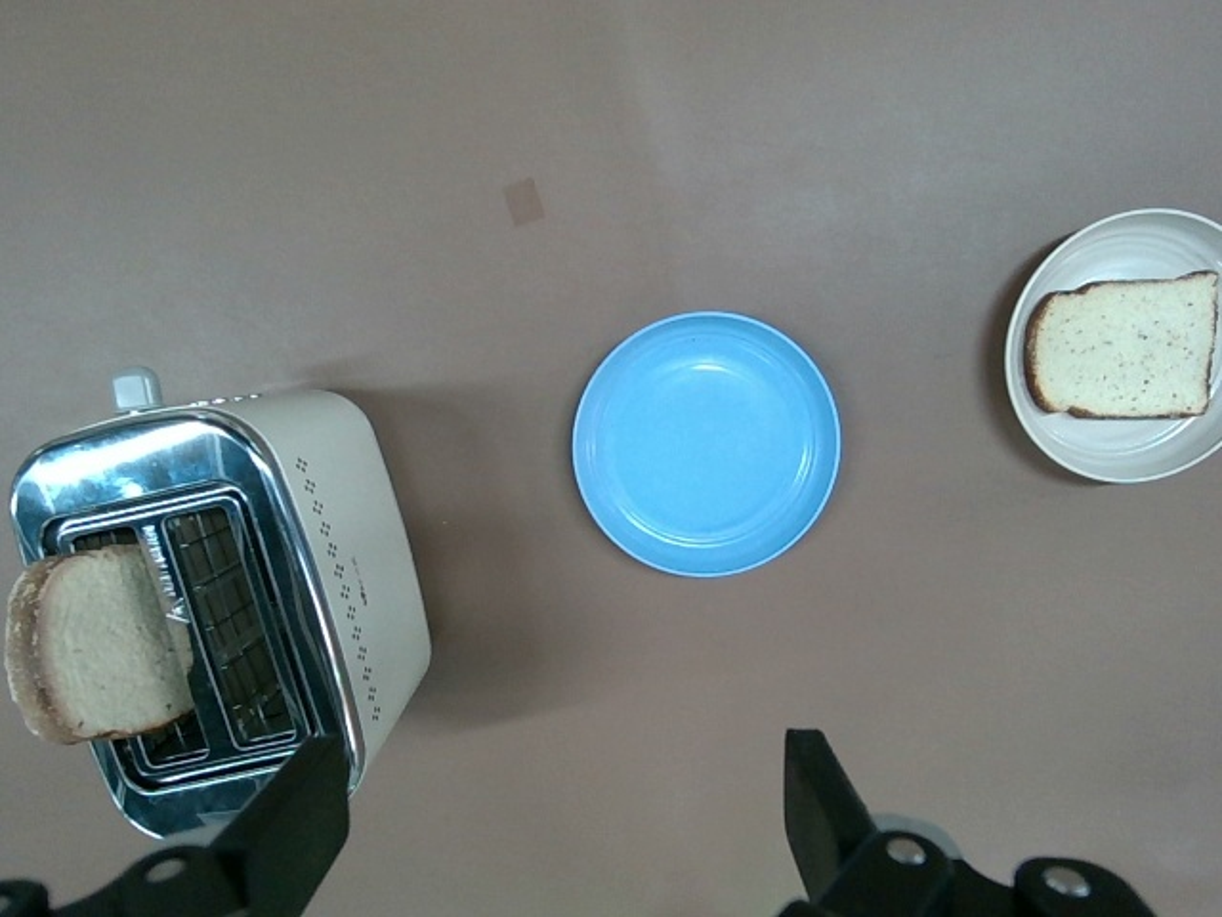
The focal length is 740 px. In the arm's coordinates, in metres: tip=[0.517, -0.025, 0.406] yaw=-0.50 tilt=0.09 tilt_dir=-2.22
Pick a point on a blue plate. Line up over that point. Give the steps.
Blue plate: pixel (707, 430)
Going straight down, the gripper lands at: (610, 454)
Offset right in the image ≈ 0.074 m
Offset up in the image ≈ 0.017 m
Image right, in the arm's axes = (cos(yaw), sin(yaw)) = (cos(-0.50), sin(-0.50)) = (0.878, -0.479)
Image up, in the arm's axes = (-sin(yaw), cos(yaw)) = (0.479, 0.878)
Move = offset right * image right + offset up * image up = 0.074 * (0.878, -0.479) + 0.017 * (0.479, 0.878) = (0.073, -0.021) m
New position = tip + move = (0.517, -0.025) + (0.073, -0.021) = (0.590, -0.046) m
Distance to move = sqrt(0.073^2 + (-0.021)^2) = 0.076 m
Lined up already (within 0.02 m)? 0.076 >= 0.02, so no
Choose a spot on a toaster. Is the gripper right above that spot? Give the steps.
Toaster: pixel (256, 505)
Going straight down, the gripper lands at: (610, 454)
Offset right in the image ≈ -0.188 m
Offset up in the image ≈ 0.003 m
Image right, in the arm's axes = (cos(yaw), sin(yaw)) = (cos(-0.50), sin(-0.50)) = (0.878, -0.479)
Image up, in the arm's axes = (-sin(yaw), cos(yaw)) = (0.479, 0.878)
Move = offset right * image right + offset up * image up = -0.188 * (0.878, -0.479) + 0.003 * (0.479, 0.878) = (-0.164, 0.093) m
New position = tip + move = (0.517, -0.025) + (-0.164, 0.093) = (0.353, 0.068) m
Distance to move = sqrt((-0.164)^2 + 0.093^2) = 0.189 m
Lined up (within 0.02 m)? 0.189 >= 0.02, so no
